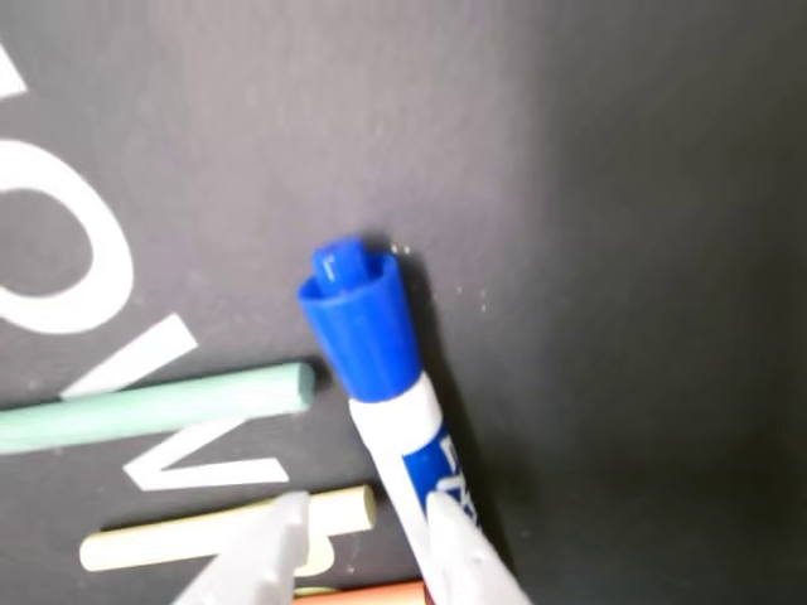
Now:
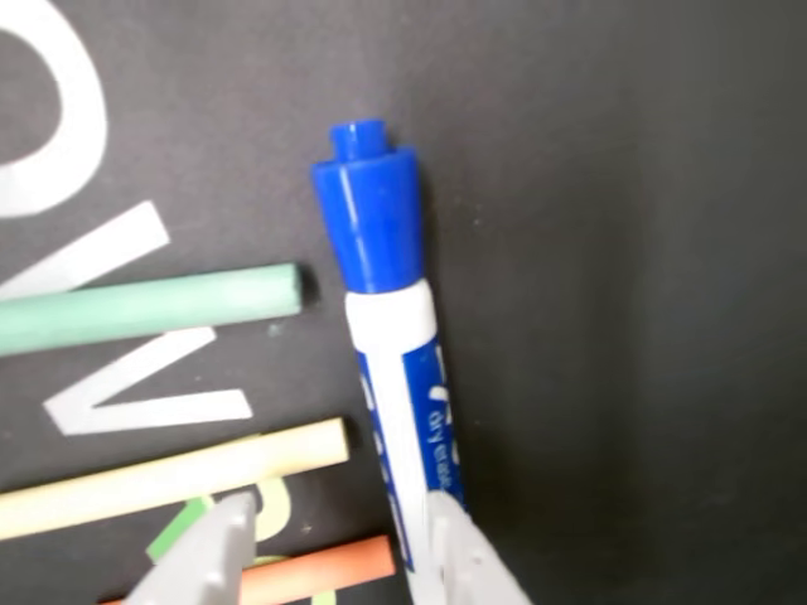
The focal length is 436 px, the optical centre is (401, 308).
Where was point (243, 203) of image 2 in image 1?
[255, 309]
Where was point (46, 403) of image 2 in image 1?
[125, 467]
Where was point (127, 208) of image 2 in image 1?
[160, 320]
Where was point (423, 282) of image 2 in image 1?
[424, 380]
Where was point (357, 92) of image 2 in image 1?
[345, 204]
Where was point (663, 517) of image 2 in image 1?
[729, 576]
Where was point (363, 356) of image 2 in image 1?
[370, 453]
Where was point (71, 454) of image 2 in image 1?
[149, 503]
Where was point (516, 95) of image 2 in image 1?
[513, 184]
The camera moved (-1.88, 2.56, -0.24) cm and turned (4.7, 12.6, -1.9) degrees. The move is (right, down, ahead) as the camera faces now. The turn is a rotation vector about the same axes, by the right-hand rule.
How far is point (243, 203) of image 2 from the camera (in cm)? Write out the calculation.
In image 1: (255, 309)
Lens distortion: small
Corrected for the turn = (255, 309) rotated by (-4.7, -12.6, 1.9) degrees = (137, 340)
Disparity in y = 340 - 203 = 137 px
Pixels from centre = 340 - 308 = 32 px
Depth = (focal length * move down - pixels from centre * move ahead) / disparity = (436 * 2.56 - 32 * (-0.24)) / 137 = (1116.16 - (-7.68)) / 137 = 1123.84 / 137 = 8.2 cm
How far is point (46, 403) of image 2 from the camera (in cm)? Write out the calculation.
In image 1: (125, 467)
Lens distortion: small
Corrected for the turn = (125, 467) rotated by (-4.7, -12.6, 1.9) degrees = (-57, 533)
Disparity in y = 533 - 403 = 130 px
Pixels from centre = 533 - 308 = 225 px
Depth = (focal length * move down - pixels from centre * move ahead) / disparity = (436 * 2.56 - 225 * (-0.24)) / 130 = (1116.16 - (-54)) / 130 = 1170.16 / 130 = 9.0 cm
